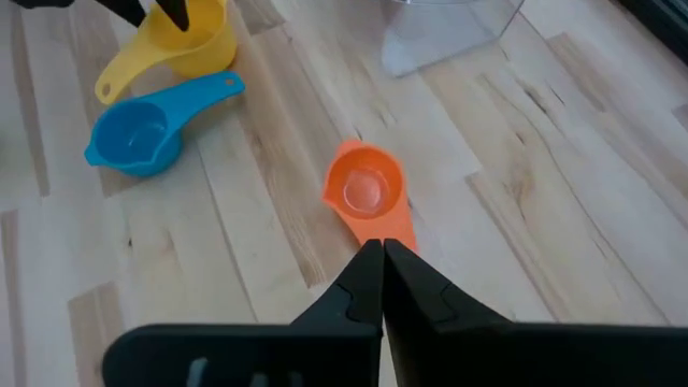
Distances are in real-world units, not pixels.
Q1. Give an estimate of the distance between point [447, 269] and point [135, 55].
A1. It comes to 32.1 centimetres.

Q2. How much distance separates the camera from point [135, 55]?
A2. The depth is 30.4 centimetres.

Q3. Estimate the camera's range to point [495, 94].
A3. 32.6 centimetres.

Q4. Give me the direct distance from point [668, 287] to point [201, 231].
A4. My estimate is 36.4 centimetres.

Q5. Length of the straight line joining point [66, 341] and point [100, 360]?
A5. Looks like 3.3 centimetres.

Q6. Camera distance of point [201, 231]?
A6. It's about 28.8 centimetres away.

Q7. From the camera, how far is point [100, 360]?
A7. 25.5 centimetres, roughly.

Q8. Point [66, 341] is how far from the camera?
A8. It's about 26.1 centimetres away.

